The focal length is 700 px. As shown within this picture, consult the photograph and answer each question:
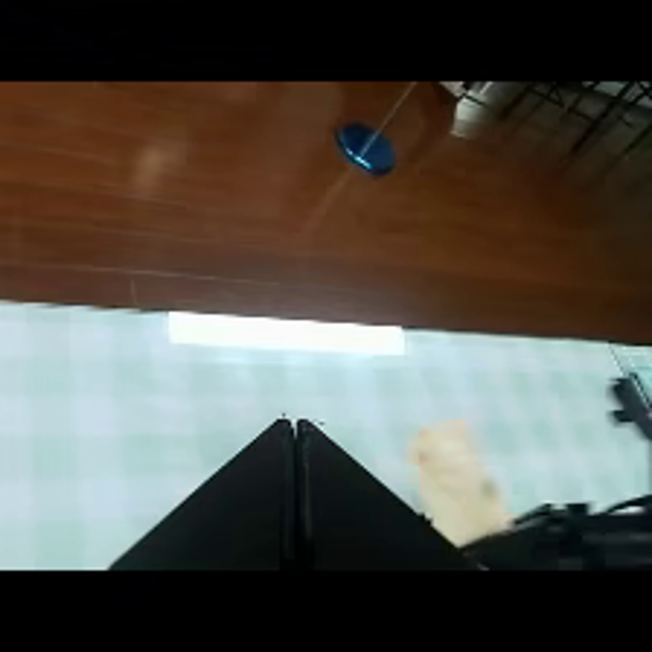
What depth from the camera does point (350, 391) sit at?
0.790 metres

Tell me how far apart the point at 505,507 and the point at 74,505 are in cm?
48.0

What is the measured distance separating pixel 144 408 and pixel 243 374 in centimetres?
11.8

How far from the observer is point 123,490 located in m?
0.609

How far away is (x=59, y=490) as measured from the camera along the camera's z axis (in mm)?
584

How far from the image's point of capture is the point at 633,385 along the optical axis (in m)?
1.018

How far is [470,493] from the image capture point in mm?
791

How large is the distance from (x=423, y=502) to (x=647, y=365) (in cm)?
55.9

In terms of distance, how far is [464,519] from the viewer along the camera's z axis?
2.517 feet

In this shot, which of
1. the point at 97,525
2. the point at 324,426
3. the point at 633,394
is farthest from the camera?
the point at 633,394

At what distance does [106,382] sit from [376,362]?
1.064 feet

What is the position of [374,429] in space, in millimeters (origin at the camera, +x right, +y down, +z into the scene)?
(78, 102, 776)

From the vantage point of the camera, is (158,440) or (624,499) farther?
(624,499)

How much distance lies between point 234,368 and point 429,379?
10.25 inches

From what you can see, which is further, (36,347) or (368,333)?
(368,333)

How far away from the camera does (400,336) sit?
0.875 meters

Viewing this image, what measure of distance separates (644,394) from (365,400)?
48.7 cm

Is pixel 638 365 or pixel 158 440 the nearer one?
pixel 158 440

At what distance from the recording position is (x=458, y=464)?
807 millimetres

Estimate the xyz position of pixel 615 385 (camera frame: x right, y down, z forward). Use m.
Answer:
(0.460, 0.071, 1.031)

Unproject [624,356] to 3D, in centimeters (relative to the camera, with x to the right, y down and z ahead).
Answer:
(49.9, 3.0, 108.9)

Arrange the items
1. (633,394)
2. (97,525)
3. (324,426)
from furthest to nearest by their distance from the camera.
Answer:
(633,394)
(324,426)
(97,525)

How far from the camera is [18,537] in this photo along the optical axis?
0.551 meters
